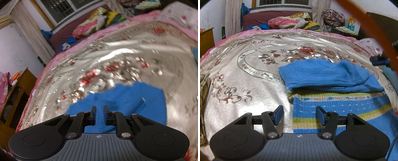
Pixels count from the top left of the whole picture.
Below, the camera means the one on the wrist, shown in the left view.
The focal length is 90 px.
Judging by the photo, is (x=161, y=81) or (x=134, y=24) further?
(x=134, y=24)

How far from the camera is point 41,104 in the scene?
20.93 inches

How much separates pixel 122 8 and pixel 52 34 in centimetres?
172.3

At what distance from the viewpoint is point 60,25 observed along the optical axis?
171.2 centimetres

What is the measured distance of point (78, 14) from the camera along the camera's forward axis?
60.94 inches

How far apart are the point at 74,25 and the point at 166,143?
2135 mm

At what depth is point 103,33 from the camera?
32.70 inches

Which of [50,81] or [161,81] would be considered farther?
[50,81]

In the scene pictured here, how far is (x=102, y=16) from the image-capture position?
1.251 m

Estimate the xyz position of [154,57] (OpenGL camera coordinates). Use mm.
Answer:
(236, 122, -329)

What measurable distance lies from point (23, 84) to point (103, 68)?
1.362 metres

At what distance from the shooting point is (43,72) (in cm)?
108.0

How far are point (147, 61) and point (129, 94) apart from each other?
0.585ft

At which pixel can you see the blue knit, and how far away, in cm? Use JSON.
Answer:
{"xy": [130, 99], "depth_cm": 25.4}

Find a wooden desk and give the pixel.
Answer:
(18, 89)

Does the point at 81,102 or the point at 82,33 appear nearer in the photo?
the point at 81,102

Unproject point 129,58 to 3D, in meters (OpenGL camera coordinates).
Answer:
(0.141, 0.128, -0.397)

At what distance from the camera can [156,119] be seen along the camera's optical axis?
17.8cm

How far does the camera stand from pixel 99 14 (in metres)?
1.291
